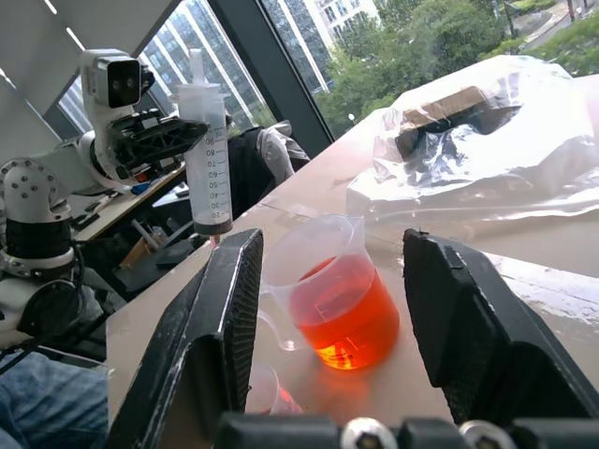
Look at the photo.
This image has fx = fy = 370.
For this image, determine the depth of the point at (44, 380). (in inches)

It's about 31.8 in away.

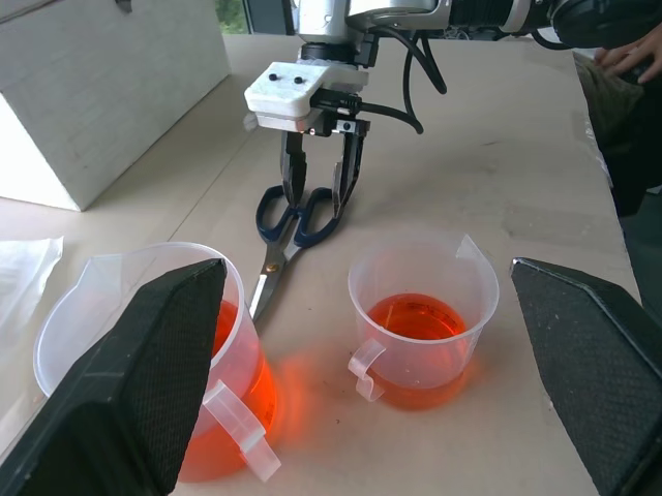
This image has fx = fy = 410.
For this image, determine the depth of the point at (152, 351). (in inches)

It's about 2.5 in away.

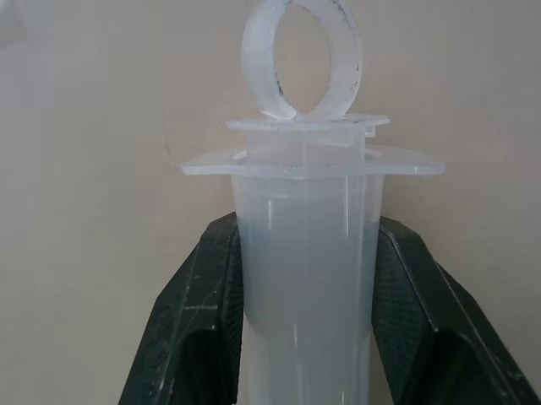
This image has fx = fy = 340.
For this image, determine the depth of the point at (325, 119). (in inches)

It's about 2.9 in away.

